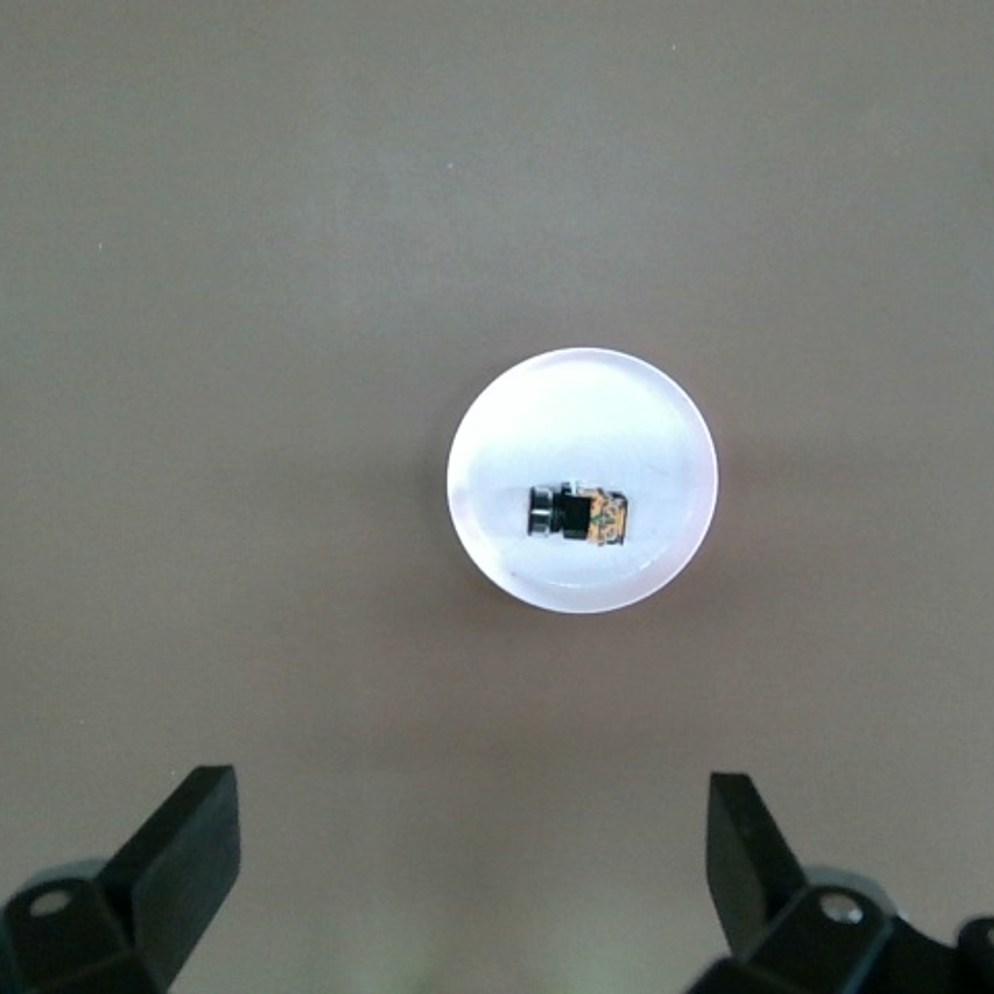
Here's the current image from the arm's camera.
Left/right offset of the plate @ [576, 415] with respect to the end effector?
Right 1.7 inches
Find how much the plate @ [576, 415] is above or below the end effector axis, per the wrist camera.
Up 2.9 inches
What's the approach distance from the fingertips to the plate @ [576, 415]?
15.8 inches
